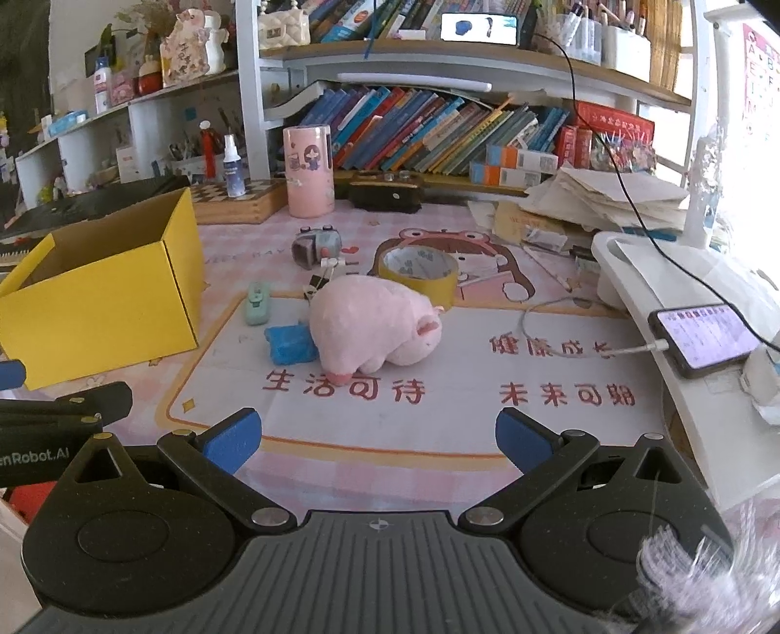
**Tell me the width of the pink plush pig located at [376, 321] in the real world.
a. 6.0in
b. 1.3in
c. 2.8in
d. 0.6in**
c

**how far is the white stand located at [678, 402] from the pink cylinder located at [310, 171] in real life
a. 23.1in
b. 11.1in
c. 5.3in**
a

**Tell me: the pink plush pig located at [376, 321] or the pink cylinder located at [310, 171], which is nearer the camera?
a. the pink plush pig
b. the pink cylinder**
a

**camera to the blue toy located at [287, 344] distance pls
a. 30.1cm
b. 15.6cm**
a

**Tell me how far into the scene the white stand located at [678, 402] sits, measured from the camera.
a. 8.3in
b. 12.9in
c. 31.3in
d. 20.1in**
a

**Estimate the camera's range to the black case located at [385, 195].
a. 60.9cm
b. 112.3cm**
a

